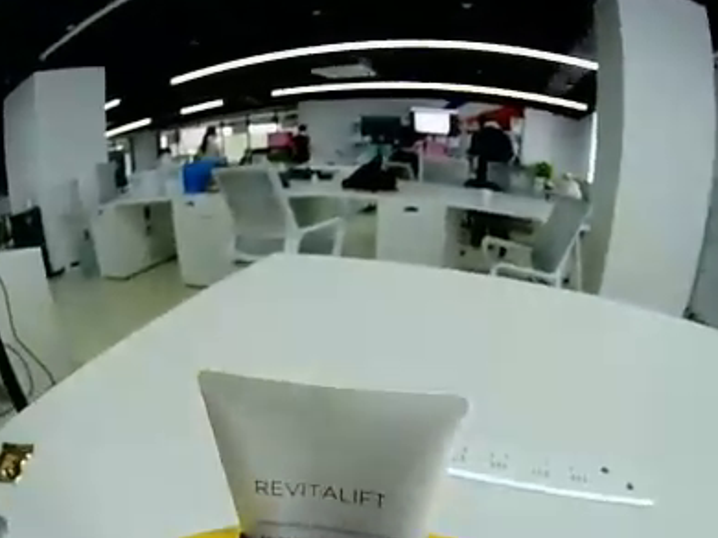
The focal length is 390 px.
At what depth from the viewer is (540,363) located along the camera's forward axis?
49.3 cm

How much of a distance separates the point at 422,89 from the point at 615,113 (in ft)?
12.027

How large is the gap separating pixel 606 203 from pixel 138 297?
3.380m

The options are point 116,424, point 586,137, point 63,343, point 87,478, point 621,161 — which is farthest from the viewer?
point 586,137

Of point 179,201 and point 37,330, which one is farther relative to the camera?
point 179,201

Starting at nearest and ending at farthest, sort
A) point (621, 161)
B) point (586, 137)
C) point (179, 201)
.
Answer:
1. point (621, 161)
2. point (179, 201)
3. point (586, 137)

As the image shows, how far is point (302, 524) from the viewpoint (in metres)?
0.077

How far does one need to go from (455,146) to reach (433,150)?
0.317 m

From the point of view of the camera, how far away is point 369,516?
76 mm

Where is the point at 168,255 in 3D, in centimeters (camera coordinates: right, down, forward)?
(-185.6, -20.7, 353.3)

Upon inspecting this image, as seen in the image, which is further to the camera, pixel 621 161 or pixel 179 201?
pixel 179 201

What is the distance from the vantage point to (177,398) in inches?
15.71

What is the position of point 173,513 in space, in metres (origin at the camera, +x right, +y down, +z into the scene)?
(-0.152, 0.192, 0.245)

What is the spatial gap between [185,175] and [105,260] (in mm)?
1306

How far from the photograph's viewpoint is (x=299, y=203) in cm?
239.4

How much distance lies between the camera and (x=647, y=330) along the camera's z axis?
2.043ft

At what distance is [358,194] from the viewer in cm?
225.9

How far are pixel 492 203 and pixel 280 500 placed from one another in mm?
2394

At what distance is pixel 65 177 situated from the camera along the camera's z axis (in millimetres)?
3326

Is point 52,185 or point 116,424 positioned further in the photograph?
point 52,185

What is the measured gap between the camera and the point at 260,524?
0.078m

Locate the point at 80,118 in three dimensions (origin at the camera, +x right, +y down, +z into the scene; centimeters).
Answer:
(-303.9, -192.9, 337.6)

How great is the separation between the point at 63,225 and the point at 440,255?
12.741 ft
